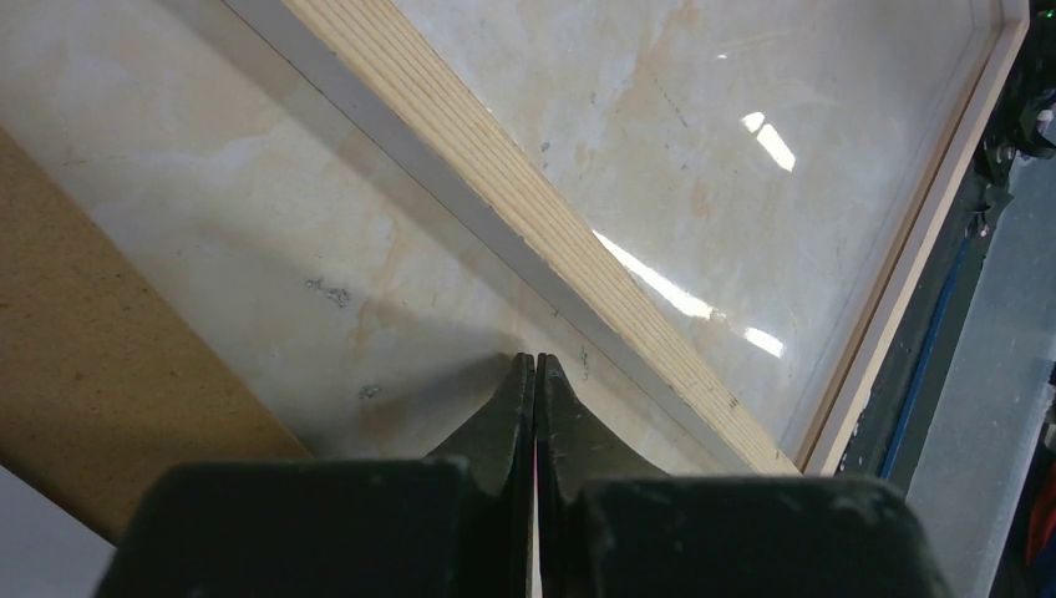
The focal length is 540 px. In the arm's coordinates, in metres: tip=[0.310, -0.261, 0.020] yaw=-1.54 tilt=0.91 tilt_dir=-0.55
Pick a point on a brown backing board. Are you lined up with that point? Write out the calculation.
Brown backing board: at (126, 404)
Going straight down, the gripper lands at: (528, 365)
Gap right in the picture ≈ -0.091 m
Gap up in the picture ≈ 0.008 m, ignoring height (the point only appears below the landing spot because of the viewpoint)
Picture right, in the arm's axes = (cos(yaw), sin(yaw)) = (cos(-1.54), sin(-1.54)) = (0.031, -1.000)
Picture up, in the arm's axes = (-sin(yaw), cos(yaw)) = (1.000, 0.031)
Move = gap right · picture right + gap up · picture up = -0.091 · (0.031, -1.000) + 0.008 · (1.000, 0.031) = (0.005, 0.091) m
Goal = tip + move = (0.310, -0.261) + (0.005, 0.091) = (0.315, -0.170) m
Distance to move = √(0.005² + 0.091²) = 0.091 m
Lined up (within 0.02 m)? 0.091 ≥ 0.02, so no
